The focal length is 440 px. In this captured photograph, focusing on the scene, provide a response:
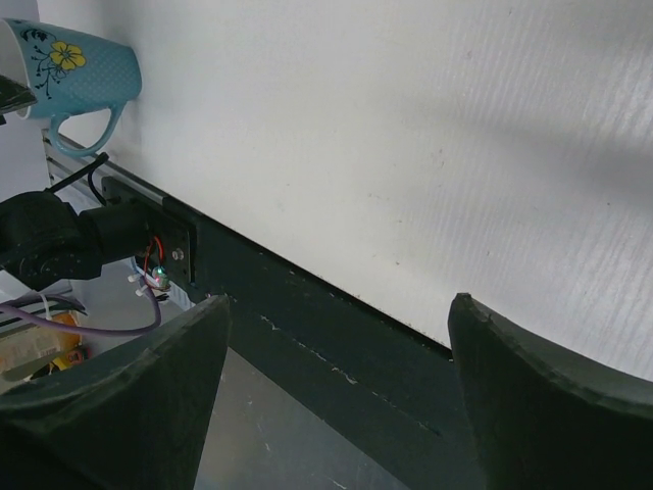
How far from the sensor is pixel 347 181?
0.305 m

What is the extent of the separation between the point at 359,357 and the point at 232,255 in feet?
0.537

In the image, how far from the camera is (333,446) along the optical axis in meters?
0.398

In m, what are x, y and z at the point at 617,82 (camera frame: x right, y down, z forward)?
(0.128, -0.071, 0.187)

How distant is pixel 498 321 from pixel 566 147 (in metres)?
0.135

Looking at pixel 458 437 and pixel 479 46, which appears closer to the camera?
pixel 479 46

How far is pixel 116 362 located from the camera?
89 mm

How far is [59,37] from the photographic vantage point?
1.287 ft

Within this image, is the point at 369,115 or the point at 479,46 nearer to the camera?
the point at 479,46

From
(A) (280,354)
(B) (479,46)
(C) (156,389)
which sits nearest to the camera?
(C) (156,389)

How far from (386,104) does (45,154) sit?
656mm

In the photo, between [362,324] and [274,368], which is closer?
[362,324]

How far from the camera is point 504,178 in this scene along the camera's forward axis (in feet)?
0.759

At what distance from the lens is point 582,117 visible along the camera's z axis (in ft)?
0.655

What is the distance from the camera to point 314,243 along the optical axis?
343 millimetres

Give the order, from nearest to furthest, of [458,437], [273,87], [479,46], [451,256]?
1. [479,46]
2. [451,256]
3. [458,437]
4. [273,87]

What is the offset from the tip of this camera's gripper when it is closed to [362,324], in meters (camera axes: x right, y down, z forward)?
(0.023, 0.040, 0.182)

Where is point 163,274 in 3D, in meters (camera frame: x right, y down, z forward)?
(-0.191, 0.034, 0.523)

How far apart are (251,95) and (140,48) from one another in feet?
0.570

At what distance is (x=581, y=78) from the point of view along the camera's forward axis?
196mm

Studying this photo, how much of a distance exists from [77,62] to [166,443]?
16.16 inches

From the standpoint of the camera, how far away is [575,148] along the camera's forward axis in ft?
0.671

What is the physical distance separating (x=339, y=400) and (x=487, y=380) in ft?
0.919

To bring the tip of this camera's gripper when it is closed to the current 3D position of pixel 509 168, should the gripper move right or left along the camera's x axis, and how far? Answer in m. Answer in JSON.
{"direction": "right", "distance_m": 0.092}

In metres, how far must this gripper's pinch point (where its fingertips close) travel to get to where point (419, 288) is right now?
0.149

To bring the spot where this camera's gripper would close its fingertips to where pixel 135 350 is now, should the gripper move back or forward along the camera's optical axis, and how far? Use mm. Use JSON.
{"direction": "back", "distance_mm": 52}

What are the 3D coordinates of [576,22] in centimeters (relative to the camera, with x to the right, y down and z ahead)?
(11.2, -9.9, 19.2)
